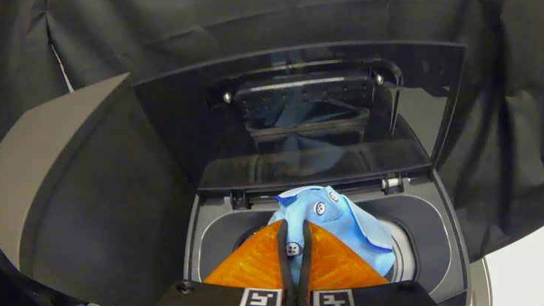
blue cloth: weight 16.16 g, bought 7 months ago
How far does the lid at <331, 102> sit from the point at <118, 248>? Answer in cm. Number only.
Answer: 29.3
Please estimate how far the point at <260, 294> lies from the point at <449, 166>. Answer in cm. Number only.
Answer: 115.1
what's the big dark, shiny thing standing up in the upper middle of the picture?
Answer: it's an open, see-through dark lid on hinges.
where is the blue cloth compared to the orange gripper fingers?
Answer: just behind them, at their tips
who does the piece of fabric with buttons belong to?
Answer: i can't tell who owns it from the photo.
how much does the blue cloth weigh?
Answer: 16.16 g
